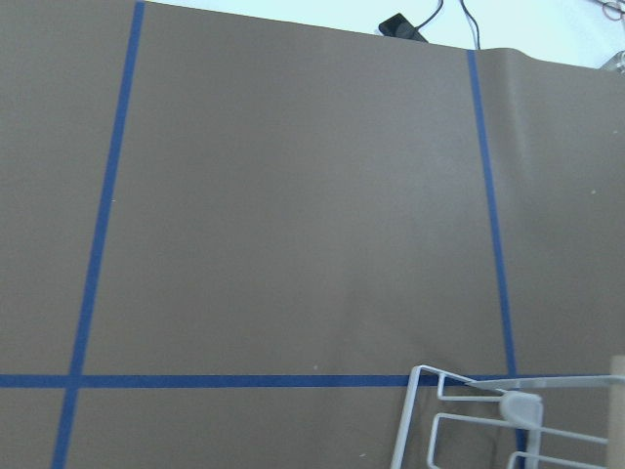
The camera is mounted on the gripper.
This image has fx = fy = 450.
is the camera less than 0.2m away from the spot at pixel (158, 108)
=> No
How far away from the viewer does the spot at pixel (389, 109) sit? I need it in metres. Answer in a sentence.
=> As far as I can tell, the spot at pixel (389, 109) is 0.521m from the camera.
Which is nearer in depth, the spot at pixel (287, 169) or the spot at pixel (424, 24)? Answer in a sentence.
=> The spot at pixel (287, 169) and the spot at pixel (424, 24) differ in depth, and the closer of them is the spot at pixel (287, 169).
In this picture, how far from the camera is the spot at pixel (334, 63)? I need it in metres. Answer in a sentence.
=> The depth of the spot at pixel (334, 63) is 0.525m.
What's the distance to the spot at pixel (570, 269) from the camera position? I need it in metres. Answer in a sentence.
=> As far as I can tell, the spot at pixel (570, 269) is 0.505m from the camera.
So how far is the spot at pixel (126, 64) from the spot at pixel (287, 169)? I need it in metres. Answer in a sentence.
=> The direct distance between the spot at pixel (126, 64) and the spot at pixel (287, 169) works out to 0.199m.
Can you tell how far the spot at pixel (126, 64) is from the camera? I need it in metres. Answer in a sentence.
=> From where the picture was taken, the spot at pixel (126, 64) is about 0.470m away.
